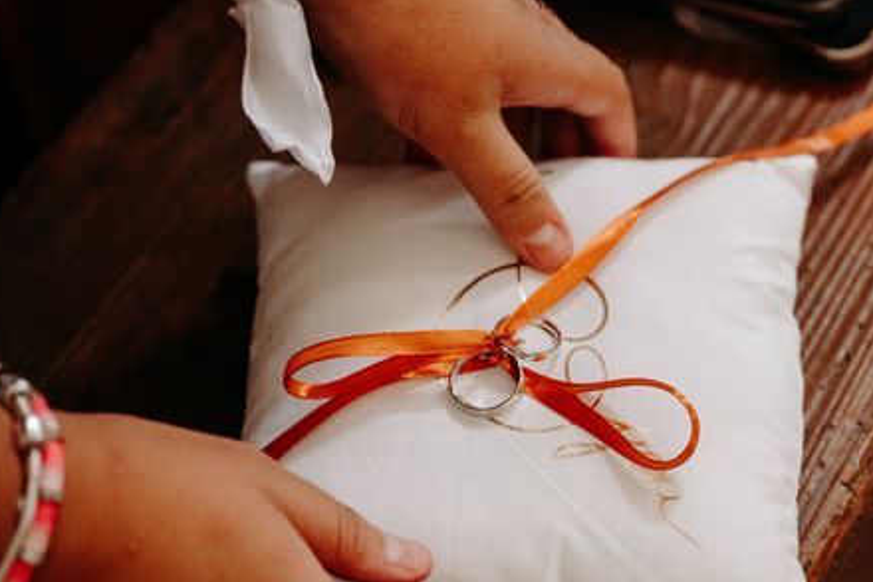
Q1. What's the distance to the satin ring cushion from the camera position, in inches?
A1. about 19.9 inches

